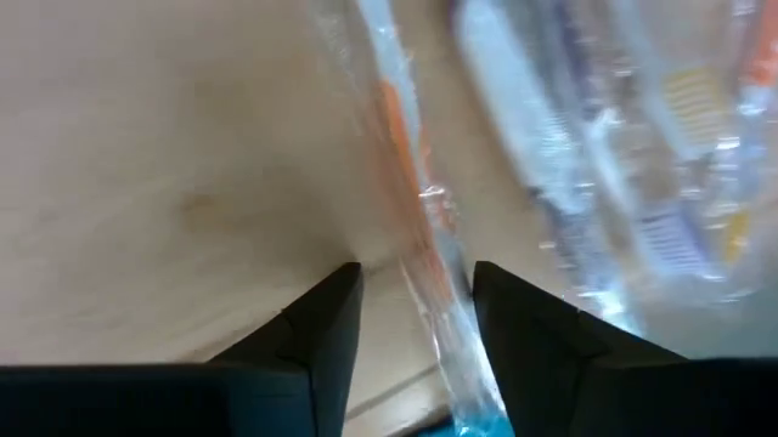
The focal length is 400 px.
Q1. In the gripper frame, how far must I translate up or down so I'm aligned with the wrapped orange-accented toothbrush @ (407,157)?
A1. Roughly 1.3 inches up.

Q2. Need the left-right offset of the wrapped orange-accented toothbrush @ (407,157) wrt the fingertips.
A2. 0.2 inches to the left or so.

